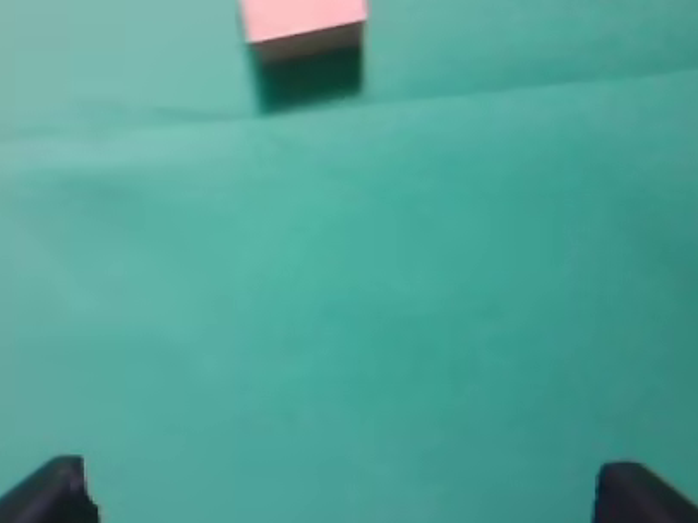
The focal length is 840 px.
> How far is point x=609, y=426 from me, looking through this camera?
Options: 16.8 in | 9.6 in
9.6 in
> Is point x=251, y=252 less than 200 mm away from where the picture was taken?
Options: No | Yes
No
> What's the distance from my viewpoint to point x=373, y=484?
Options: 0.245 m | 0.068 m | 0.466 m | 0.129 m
0.245 m
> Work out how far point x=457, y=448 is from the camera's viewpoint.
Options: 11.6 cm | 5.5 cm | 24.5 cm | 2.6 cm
24.5 cm
